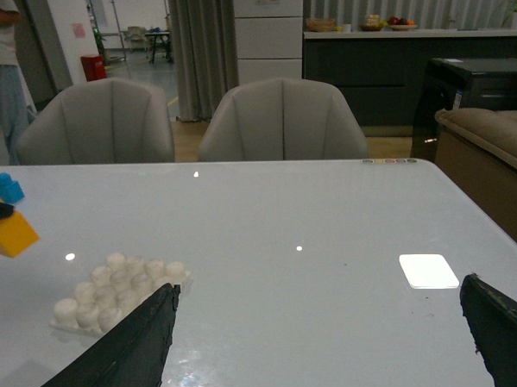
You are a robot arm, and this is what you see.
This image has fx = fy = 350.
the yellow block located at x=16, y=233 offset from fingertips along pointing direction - 216 mm
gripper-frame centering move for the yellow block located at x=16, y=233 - left 277 mm, down 127 mm
